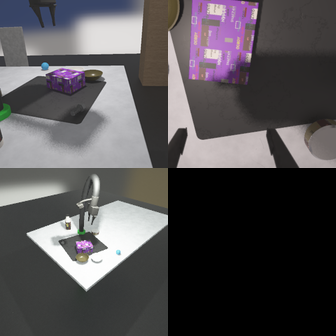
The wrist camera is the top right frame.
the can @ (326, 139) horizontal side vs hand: Right
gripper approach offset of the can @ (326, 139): 187 mm
